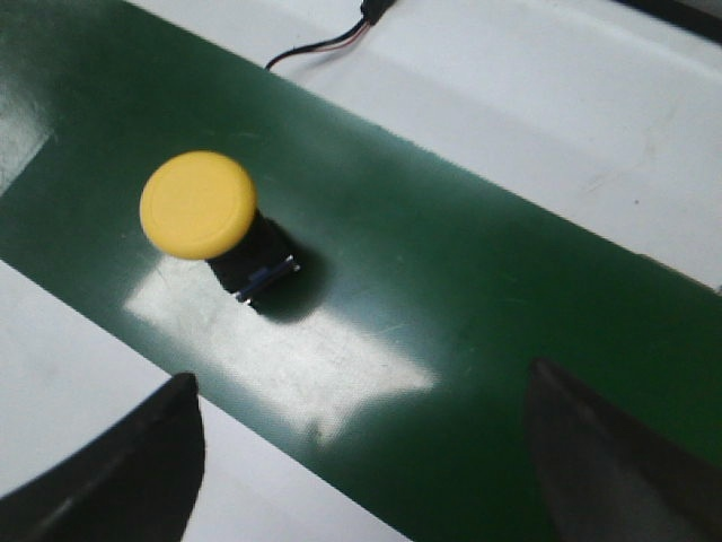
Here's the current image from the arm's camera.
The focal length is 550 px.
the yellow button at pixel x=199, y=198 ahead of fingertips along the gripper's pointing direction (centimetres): 7.1
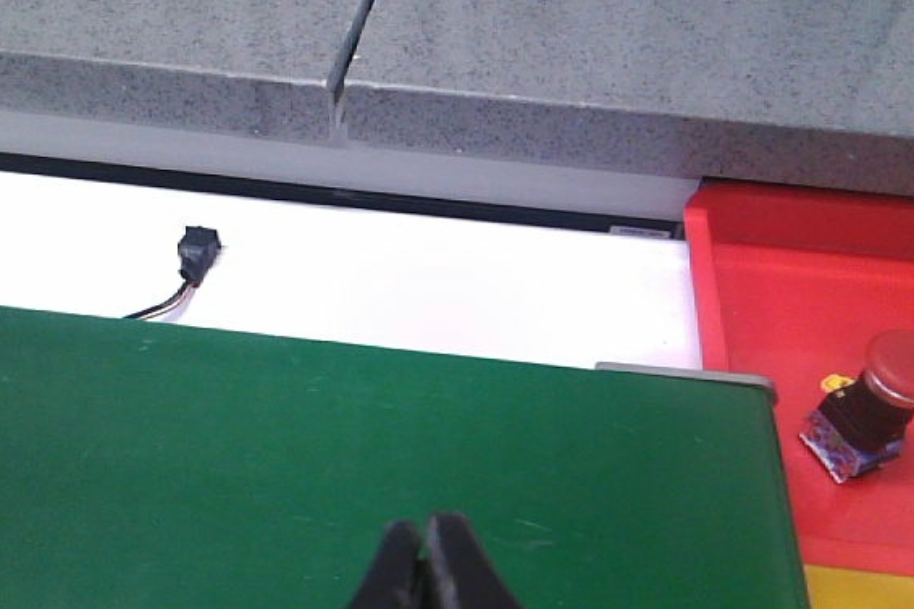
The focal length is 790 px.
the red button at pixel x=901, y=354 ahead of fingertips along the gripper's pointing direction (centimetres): 23.6
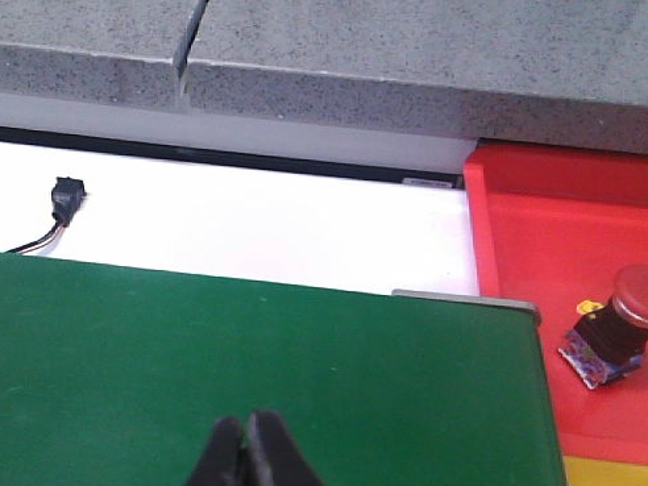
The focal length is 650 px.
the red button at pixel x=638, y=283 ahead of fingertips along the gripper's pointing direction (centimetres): 23.4
